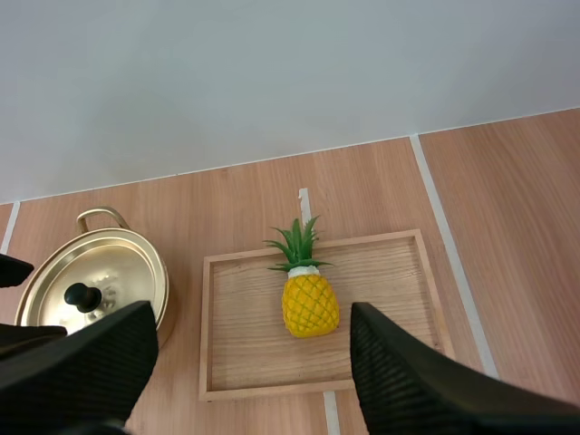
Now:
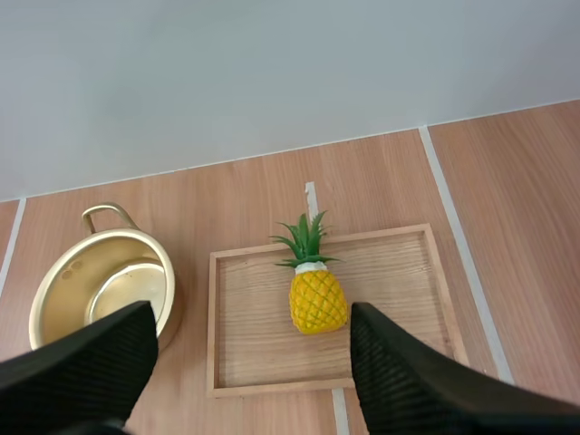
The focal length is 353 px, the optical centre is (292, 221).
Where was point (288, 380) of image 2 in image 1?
[280, 383]
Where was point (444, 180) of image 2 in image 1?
[434, 187]
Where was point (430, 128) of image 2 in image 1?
[420, 136]
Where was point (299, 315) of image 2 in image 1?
[291, 319]
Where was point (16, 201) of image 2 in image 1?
[10, 205]
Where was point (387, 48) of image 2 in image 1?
[378, 59]
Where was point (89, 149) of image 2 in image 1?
[85, 154]
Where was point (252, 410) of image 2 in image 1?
[244, 413]
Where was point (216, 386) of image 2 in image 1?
[208, 389]
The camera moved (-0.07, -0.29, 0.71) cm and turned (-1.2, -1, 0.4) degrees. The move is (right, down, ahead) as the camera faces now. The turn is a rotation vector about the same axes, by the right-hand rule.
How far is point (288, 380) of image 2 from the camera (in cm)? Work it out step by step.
Same point in image 1: (280, 383)
Lens distortion: small
Corrected for the turn = (280, 383) rotated by (1.2, 1, -0.4) degrees = (287, 374)
Disparity in y = 374 − 380 = -6 px, too small to triangulate
Depth by eye ≈ 36.5 cm
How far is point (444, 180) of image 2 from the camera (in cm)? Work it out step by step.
Same point in image 1: (434, 187)
Lens distortion: small
Corrected for the turn = (434, 187) rotated by (1.2, 1, -0.4) degrees = (441, 178)
Disparity in x = 441 − 444 = -3 px, too small to triangulate
Depth by eye ≈ 43.7 cm
